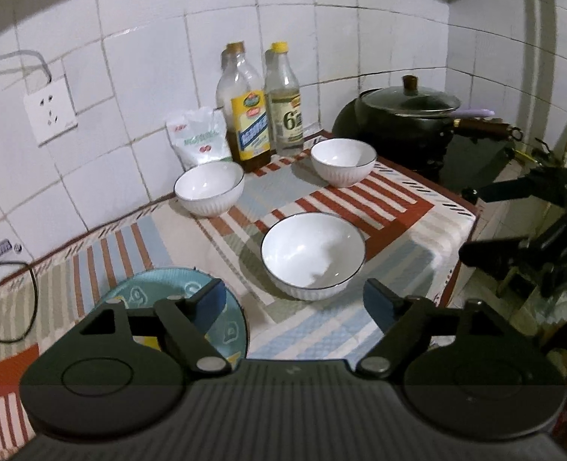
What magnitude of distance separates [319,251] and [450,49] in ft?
3.682

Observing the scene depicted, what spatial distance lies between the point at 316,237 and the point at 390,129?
0.349m

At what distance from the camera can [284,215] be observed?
0.453m

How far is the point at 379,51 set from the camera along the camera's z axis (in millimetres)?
666

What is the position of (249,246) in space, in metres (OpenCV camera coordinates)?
(-0.050, 0.023, 0.409)

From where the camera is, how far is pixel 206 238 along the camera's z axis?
1.404ft

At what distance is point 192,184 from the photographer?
47.3 centimetres

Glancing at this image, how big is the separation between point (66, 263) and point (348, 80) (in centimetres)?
78.8

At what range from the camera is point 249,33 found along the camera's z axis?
454mm

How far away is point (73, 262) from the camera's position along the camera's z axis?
40.2 cm

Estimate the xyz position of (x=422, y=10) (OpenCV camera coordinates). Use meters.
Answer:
(0.486, -0.765, 0.658)

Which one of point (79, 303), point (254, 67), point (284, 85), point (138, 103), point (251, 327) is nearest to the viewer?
point (251, 327)

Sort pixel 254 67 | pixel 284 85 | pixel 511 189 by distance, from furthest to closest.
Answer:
pixel 284 85 > pixel 254 67 > pixel 511 189

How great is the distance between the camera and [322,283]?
13.78 inches

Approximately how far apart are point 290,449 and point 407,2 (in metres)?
1.030

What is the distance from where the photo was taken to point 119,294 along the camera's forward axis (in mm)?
298

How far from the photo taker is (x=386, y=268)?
0.354m

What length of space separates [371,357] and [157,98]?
519 millimetres

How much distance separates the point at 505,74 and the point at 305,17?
85.2 cm

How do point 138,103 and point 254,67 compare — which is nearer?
point 138,103

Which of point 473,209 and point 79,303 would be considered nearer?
point 79,303

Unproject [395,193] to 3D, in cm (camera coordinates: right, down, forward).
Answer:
(20.1, -6.5, 47.5)

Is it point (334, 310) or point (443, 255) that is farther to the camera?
point (443, 255)
